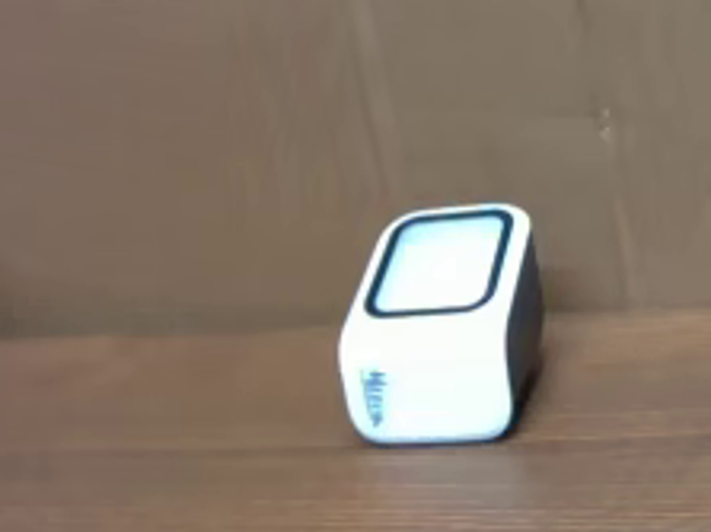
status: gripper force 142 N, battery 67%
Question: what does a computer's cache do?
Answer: It keeps recently or often used data in fast storage so it can be reached quicker.

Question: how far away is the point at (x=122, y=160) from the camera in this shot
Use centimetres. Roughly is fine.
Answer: 78

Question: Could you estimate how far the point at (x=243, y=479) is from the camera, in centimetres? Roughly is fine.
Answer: 56

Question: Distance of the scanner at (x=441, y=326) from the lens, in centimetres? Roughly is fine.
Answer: 53

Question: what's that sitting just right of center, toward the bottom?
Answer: It's a small white device with dark sides and a black-framed window on its sloped top, maybe a barcode scanner.

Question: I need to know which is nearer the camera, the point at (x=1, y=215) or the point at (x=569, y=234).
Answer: point at (x=569, y=234)

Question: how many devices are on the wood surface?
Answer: just one

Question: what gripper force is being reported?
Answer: The gripper force is 142 N.

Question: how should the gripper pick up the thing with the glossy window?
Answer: Grip it gently by its two sides and keep the jaws off the window so it doesn't get scratched.

